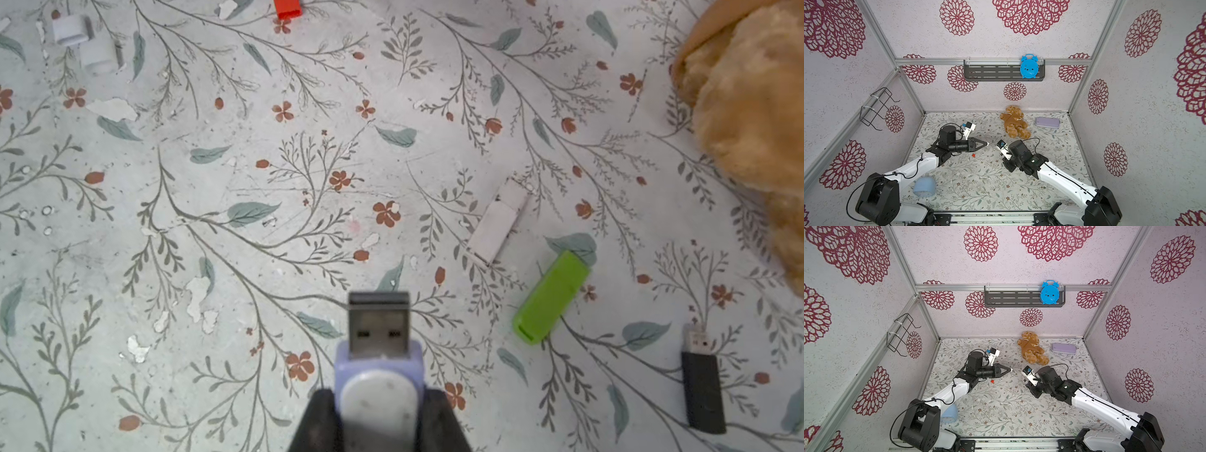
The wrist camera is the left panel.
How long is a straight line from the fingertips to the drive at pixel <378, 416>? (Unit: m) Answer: 0.010 m
